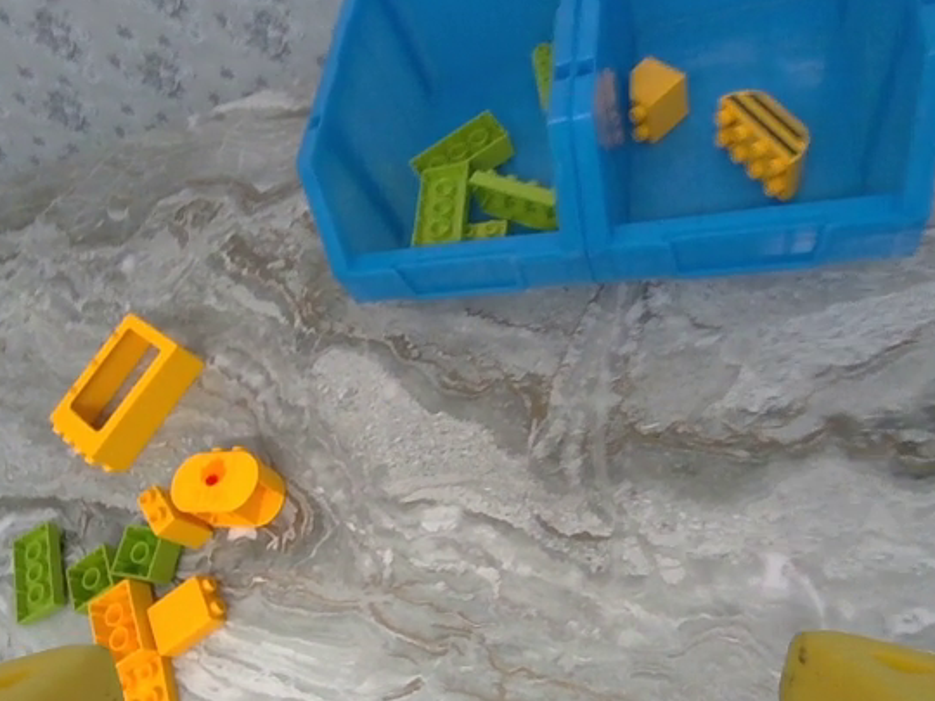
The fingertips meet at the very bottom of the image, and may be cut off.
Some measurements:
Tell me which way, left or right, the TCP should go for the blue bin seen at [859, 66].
Right, no doubt.
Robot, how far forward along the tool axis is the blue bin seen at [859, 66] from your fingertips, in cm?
34.4 centimetres from the fingertips.
